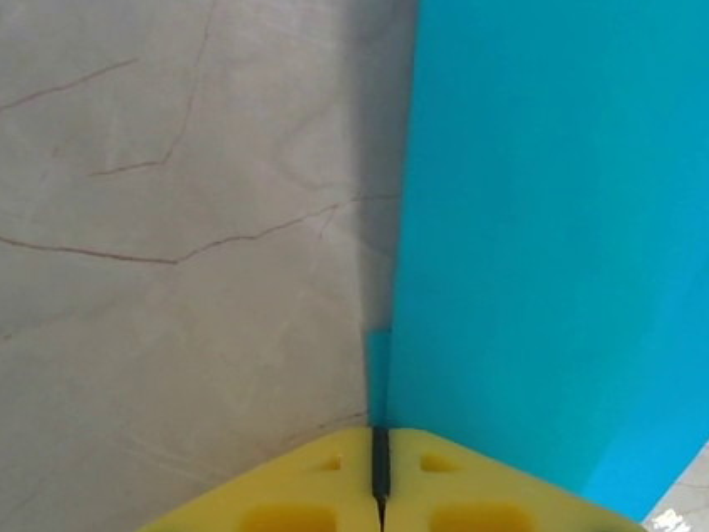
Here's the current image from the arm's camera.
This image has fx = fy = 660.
Range to the point at (416, 131) in millimetres? 85mm
Estimate depth: the point at (522, 61). (in millimetres) 78mm
camera to the point at (134, 314) distance pls
(in millimetres) 80mm
how far away is the point at (693, 99) from the camera in this shot
(in millimetres) 80mm
Tell me the distance from the camera to the tabletop at (103, 114). (in millimetres) 74mm
Tell me how far into the scene the point at (170, 224) sits, measured from the camera. (in millimetres) 79mm
Let me check the distance from the tabletop at (103, 114) to the point at (170, 224). (in millimetres) 15mm
Find the depth of the point at (416, 78). (in millimetres) 83mm
